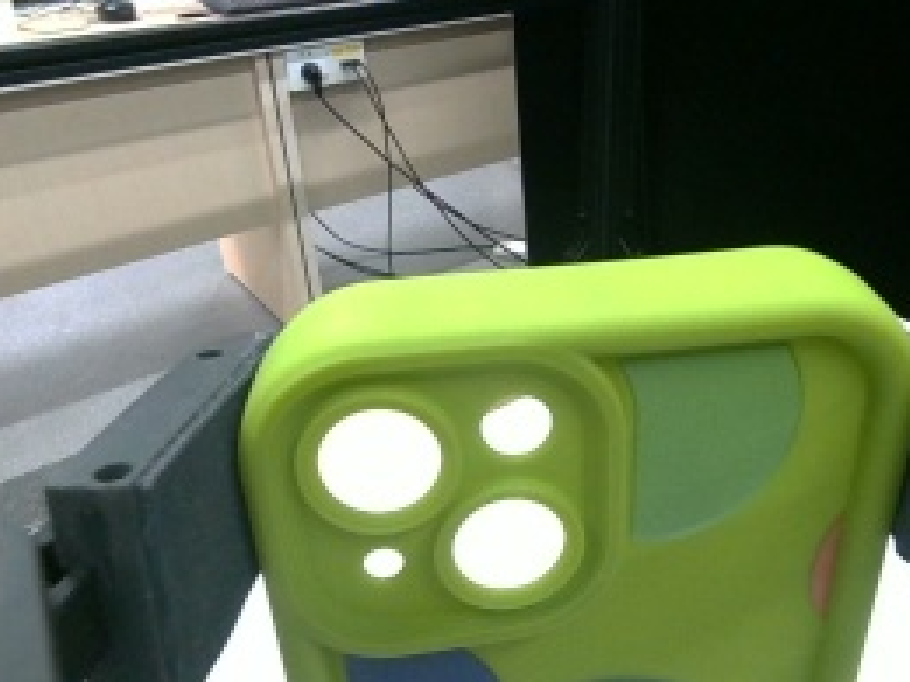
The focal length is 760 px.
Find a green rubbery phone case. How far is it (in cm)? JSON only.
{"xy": [572, 452], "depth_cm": 8.6}
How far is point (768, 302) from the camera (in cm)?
8.3
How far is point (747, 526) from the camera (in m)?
0.09
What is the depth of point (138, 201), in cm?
145.1
